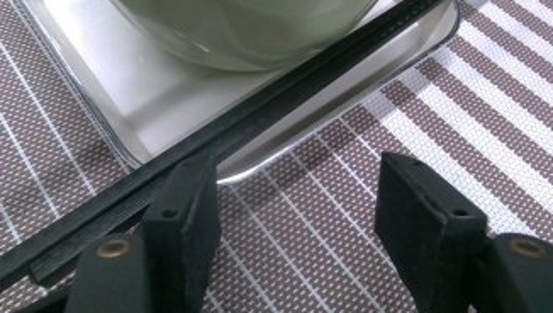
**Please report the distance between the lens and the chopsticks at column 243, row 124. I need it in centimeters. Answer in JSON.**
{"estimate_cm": 9.9}

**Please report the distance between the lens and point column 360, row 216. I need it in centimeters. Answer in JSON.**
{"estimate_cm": 12.6}

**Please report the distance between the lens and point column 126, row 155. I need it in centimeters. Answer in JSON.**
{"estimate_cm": 12.5}

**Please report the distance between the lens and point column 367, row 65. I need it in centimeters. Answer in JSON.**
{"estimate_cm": 15.9}

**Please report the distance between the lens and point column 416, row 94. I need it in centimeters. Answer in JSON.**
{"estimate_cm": 15.5}

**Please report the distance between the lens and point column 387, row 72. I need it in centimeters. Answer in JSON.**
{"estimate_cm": 15.8}

